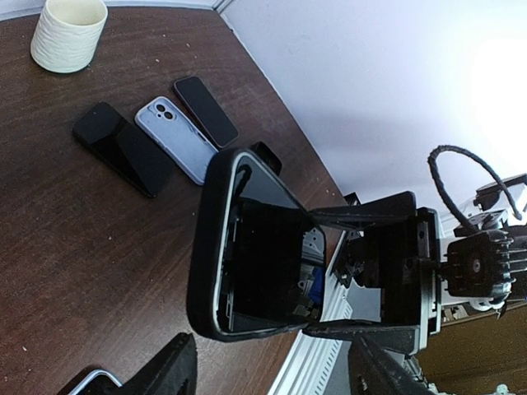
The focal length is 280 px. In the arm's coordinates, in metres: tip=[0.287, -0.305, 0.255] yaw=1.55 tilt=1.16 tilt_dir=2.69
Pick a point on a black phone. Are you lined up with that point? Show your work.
Black phone: at (103, 131)
Spot straight below the gripper: (114, 340)
Error right in the picture ≈ -0.089 m
Error up in the picture ≈ 0.239 m
Picture right, in the arm's axes = (cos(yaw), sin(yaw)) = (cos(1.55), sin(1.55)) = (0.021, 1.000)
Picture up, in the arm's axes = (-sin(yaw), cos(yaw)) = (-1.000, 0.021)
Move = error right * picture right + error up * picture up = -0.089 * (0.021, 1.000) + 0.239 * (-1.000, 0.021) = (-0.241, -0.084) m
Target = tip + move = (0.287, -0.305) + (-0.241, -0.084) = (0.046, -0.389) m
Distance to move = sqrt((-0.241)^2 + (-0.084)^2) = 0.255 m
Lined up (within 0.02 m)? 0.255 >= 0.02, so no
